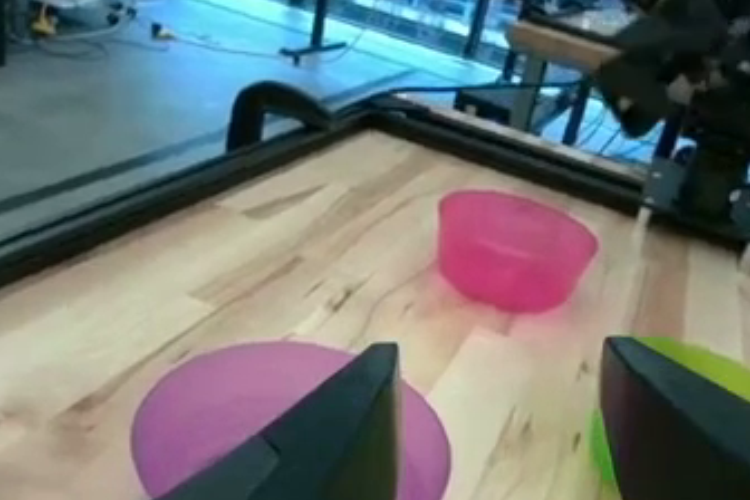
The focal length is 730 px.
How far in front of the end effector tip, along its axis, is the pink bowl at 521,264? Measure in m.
About 0.348 m.

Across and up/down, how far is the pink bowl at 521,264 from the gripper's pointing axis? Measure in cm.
Move 4.8 cm to the right and 11.8 cm down.

